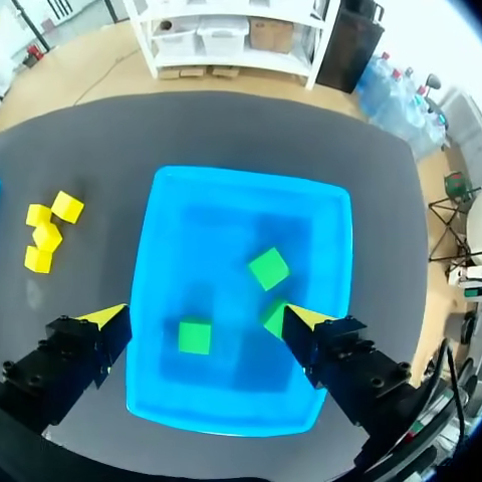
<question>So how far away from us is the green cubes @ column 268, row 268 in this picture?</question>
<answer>18.3 centimetres.</answer>
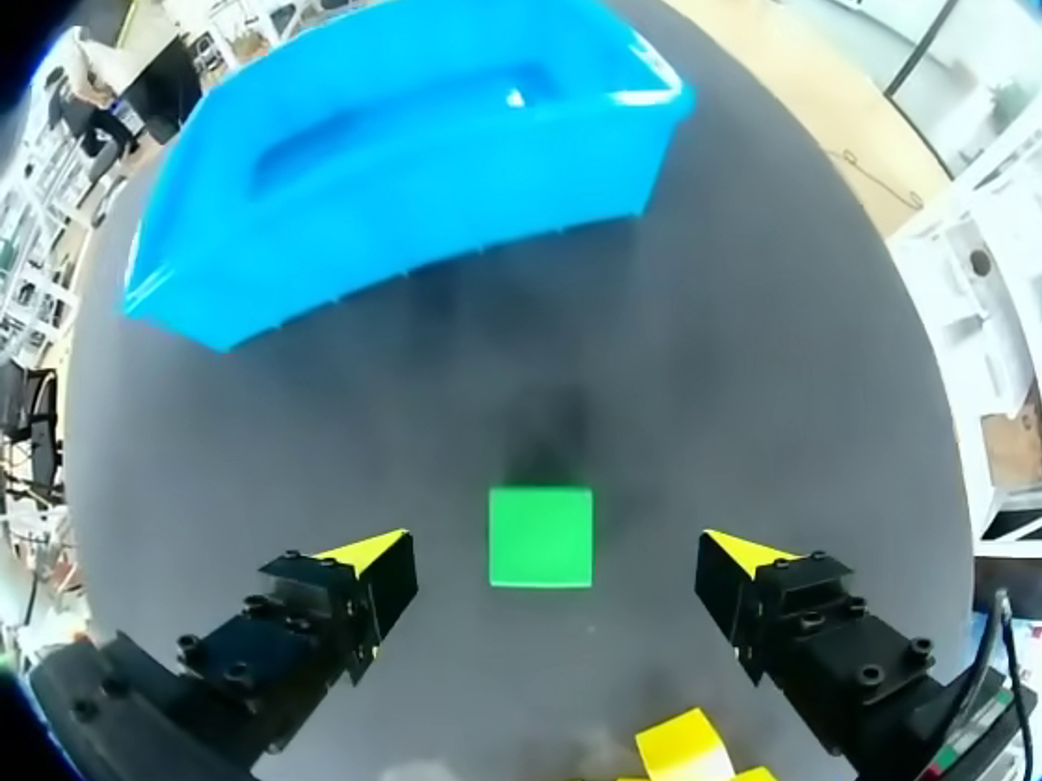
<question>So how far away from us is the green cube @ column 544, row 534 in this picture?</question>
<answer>10.7 centimetres.</answer>
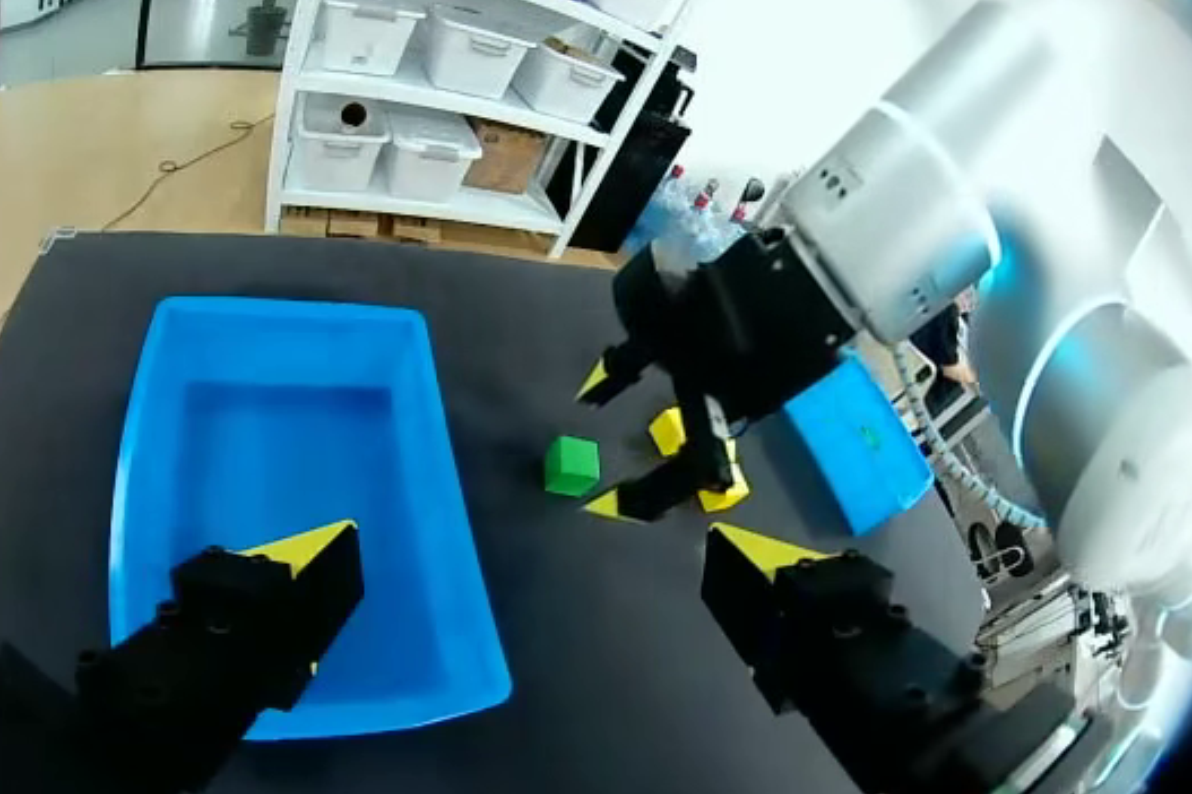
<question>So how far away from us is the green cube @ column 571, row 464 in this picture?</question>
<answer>31.6 centimetres.</answer>
